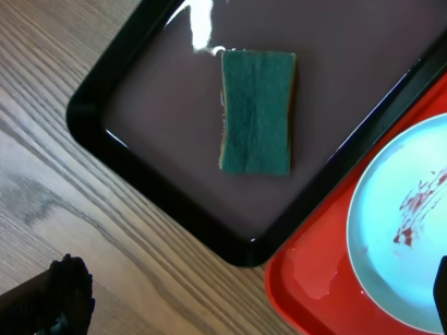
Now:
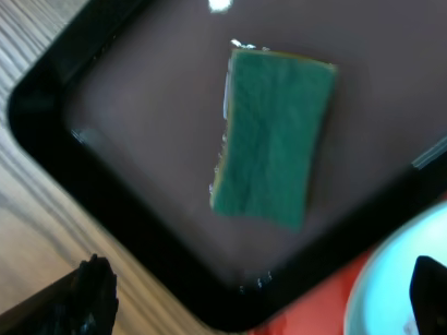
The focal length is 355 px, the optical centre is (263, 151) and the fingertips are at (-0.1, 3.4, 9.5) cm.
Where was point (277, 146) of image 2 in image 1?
[262, 114]
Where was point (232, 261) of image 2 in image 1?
[243, 218]
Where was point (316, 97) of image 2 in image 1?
[285, 75]
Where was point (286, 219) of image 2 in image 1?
[277, 168]
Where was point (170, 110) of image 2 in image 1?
[180, 106]
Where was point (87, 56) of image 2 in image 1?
[117, 73]
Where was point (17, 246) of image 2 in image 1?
[71, 236]
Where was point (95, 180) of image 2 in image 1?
[130, 165]
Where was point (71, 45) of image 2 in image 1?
[107, 65]
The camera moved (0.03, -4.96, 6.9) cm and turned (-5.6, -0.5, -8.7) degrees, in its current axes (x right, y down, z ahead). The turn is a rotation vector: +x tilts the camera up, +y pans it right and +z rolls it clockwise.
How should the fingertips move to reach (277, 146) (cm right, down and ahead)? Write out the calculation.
In image 1: (262, 114)
Lens distortion: small
Without the rotation = (262, 114) rotated by (5.6, 0.5, 8.7) degrees = (273, 79)
Disparity in y = 79 - 146 = -67 px
Pixels from centre = 79 - 151 = -72 px
Depth = (focal length * move down - pixels from centre * move ahead) / disparity = (355 * (-4.96) - (-72) * 6.9) / (-67) = (-1760.8 - (-496.8)) / (-67) = -1264 / (-67) = 18.9 cm
Right of the camera = (x - centre x) * depth / focal length = (277 - 263) * 18.9 / 355 = 0.7 cm
Down from the camera = (y - centre y) * depth / focal length = (146 - 151) * 18.9 / 355 = -0.3 cm
Offset = (right, down, depth) - fingertips = (0.7, -0.3, 18.9) - (-0.1, 3.4, 9.5) = (0.8, -3.7, 9.4) cm
Between the fingers? no
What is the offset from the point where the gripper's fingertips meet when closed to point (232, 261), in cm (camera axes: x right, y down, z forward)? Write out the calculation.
In image 1: (243, 218)
Lens distortion: small
Without the rotation = (243, 218) rotated by (5.6, 0.5, 8.7) degrees = (239, 179)
Disparity in y = 179 - 261 = -82 px
Pixels from centre = 179 - 151 = 28 px
Depth = (focal length * move down - pixels from centre * move ahead) / disparity = (355 * (-4.96) - 28 * 6.9) / (-82) = (-1760.8 - 193.2) / (-82) = -1954 / (-82) = 23.8 cm
Right of the camera = (x - centre x) * depth / focal length = (232 - 263) * 23.8 / 355 = -2.1 cm
Down from the camera = (y - centre y) * depth / focal length = (261 - 151) * 23.8 / 355 = 7.4 cm
Offset = (right, down, depth) - fingertips = (-2.1, 7.4, 23.8) - (-0.1, 3.4, 9.5) = (-2.0, 4.0, 14.3) cm
Between the fingers? no
